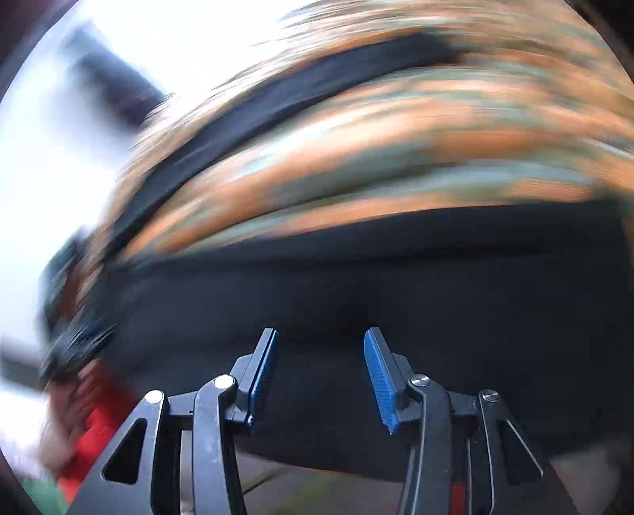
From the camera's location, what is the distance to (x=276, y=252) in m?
0.17

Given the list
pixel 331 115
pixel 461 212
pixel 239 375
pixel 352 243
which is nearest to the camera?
pixel 239 375

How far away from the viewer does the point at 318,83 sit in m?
0.23

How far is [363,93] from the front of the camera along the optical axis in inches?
7.08

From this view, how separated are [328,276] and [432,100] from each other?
15.2 cm

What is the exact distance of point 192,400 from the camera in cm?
6.2

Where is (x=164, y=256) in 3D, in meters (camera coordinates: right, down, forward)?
(-0.177, -0.016, 0.235)

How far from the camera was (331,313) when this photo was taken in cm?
15.3

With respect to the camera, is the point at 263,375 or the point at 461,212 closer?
the point at 263,375

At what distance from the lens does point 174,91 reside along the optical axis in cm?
188.6

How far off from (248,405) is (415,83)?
0.25 metres

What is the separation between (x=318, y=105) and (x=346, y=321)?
207mm

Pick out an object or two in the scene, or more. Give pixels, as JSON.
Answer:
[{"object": "smeared orange-and-green bedspread", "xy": [396, 159]}]

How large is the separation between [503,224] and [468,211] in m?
0.02

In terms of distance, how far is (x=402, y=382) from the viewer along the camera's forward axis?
6.9 cm

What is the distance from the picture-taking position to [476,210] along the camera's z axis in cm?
11.7

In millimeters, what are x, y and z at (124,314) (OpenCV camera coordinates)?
(-266, 59, 246)

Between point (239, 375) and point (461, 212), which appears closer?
point (239, 375)
